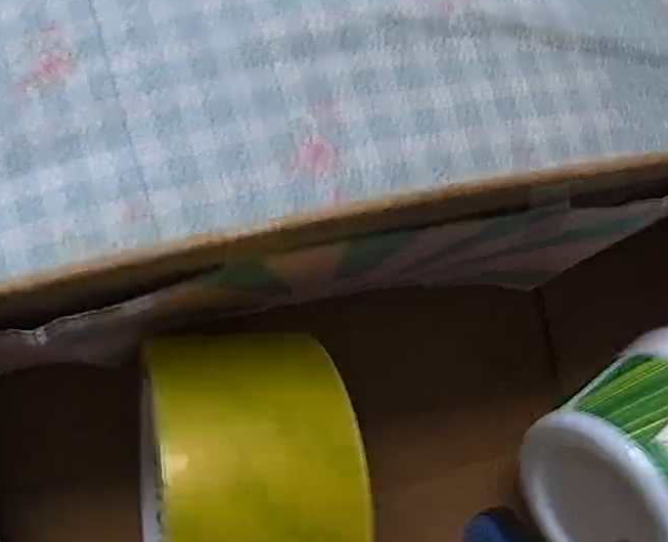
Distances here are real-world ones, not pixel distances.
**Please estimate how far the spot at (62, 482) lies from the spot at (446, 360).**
0.135 meters

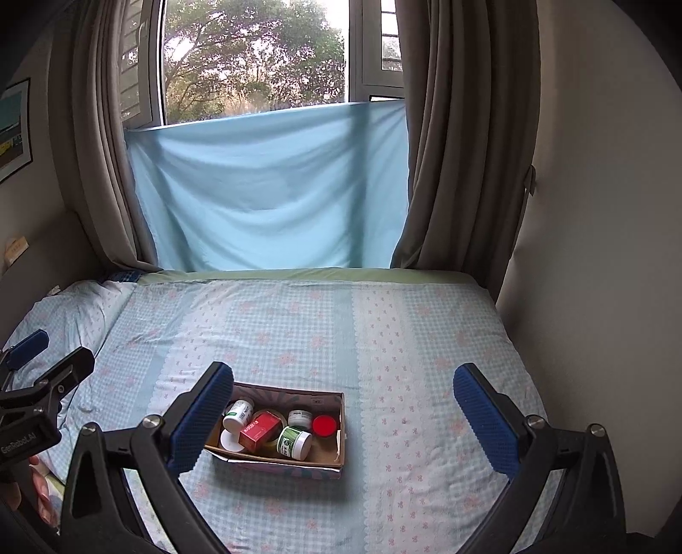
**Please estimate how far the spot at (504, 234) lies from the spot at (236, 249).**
1.188 meters

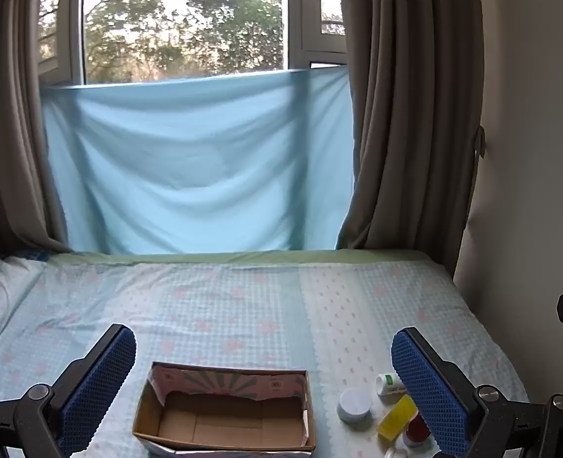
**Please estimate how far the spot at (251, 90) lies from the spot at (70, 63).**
0.786 meters

